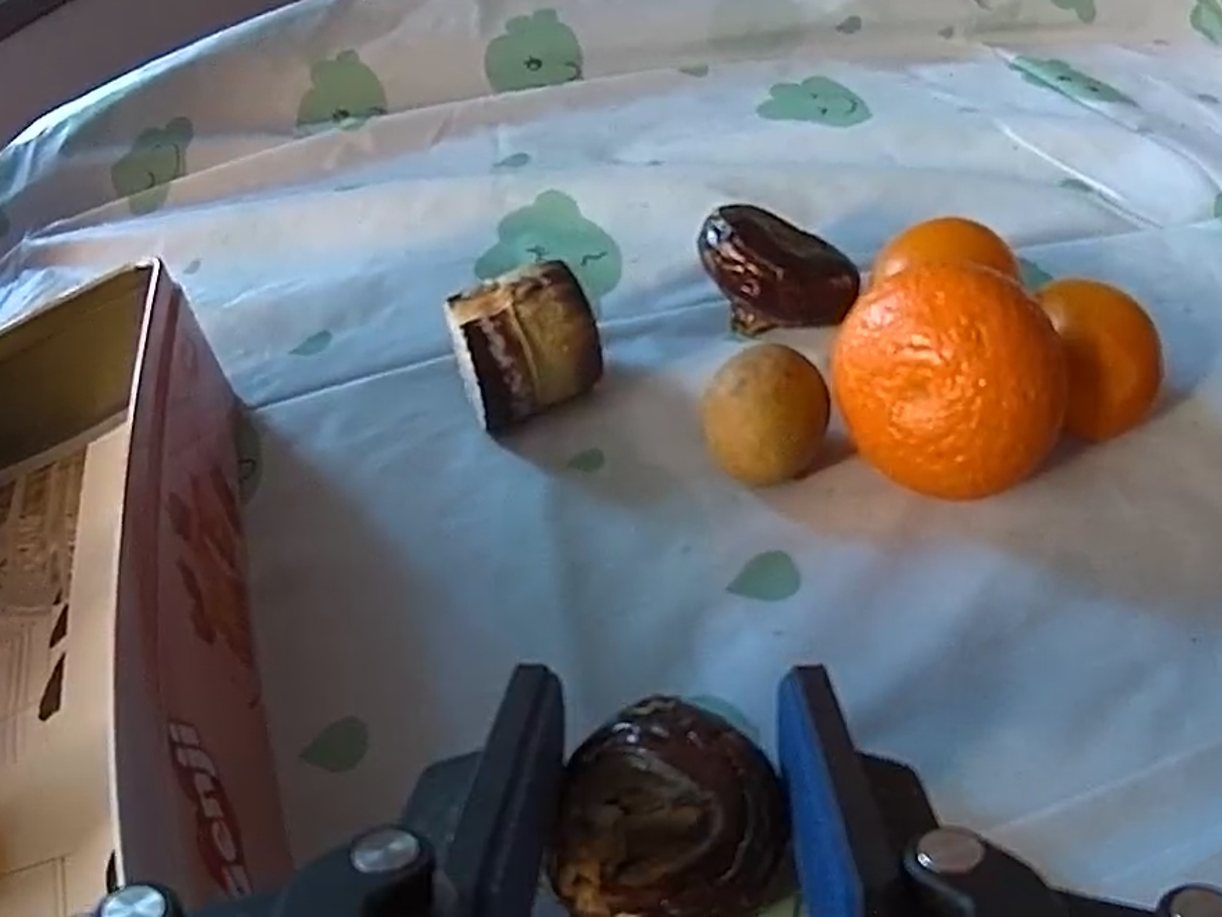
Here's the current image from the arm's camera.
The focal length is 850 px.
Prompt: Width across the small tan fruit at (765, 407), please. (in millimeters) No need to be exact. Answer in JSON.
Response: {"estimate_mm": 25}

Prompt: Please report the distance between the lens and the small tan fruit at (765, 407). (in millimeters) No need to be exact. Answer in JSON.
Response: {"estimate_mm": 162}

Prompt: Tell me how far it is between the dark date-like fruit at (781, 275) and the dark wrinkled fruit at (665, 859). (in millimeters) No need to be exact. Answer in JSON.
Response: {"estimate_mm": 134}

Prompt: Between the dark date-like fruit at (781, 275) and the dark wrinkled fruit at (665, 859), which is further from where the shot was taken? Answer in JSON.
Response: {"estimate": "dark date-like fruit"}

